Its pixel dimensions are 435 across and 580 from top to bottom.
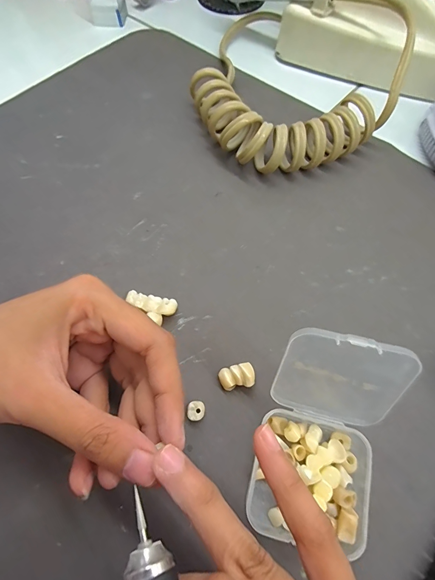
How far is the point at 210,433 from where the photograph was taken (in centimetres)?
17.9

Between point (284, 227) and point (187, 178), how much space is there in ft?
0.289

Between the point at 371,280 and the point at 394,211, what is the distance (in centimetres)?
6.3

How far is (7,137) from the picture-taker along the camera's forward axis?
0.267 metres

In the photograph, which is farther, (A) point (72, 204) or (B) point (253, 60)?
(B) point (253, 60)

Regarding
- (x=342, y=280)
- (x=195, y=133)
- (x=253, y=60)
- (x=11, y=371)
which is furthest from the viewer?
(x=253, y=60)

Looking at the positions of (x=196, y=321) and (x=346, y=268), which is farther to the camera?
(x=346, y=268)

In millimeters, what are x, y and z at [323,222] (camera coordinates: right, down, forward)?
(79, -50, 237)

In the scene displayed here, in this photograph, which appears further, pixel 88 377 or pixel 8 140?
pixel 8 140

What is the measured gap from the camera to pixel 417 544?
0.523 ft

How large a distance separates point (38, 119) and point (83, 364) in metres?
0.233

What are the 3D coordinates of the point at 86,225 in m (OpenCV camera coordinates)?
(-0.098, -0.048, 0.239)

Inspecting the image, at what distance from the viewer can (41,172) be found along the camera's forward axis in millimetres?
257

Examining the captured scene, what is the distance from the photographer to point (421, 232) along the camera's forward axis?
23.6 centimetres

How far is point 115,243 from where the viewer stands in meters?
0.232

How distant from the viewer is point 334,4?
0.280 metres

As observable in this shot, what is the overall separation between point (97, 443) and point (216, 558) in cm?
5.8

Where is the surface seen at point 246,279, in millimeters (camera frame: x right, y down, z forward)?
(20, -7, 219)

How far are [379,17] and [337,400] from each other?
0.321 metres

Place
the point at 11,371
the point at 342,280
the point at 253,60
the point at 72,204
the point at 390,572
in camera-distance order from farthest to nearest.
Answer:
the point at 253,60
the point at 72,204
the point at 342,280
the point at 390,572
the point at 11,371

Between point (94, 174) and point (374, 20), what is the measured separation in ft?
0.900

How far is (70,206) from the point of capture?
24.6 cm

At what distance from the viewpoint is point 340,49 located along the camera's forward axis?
300mm
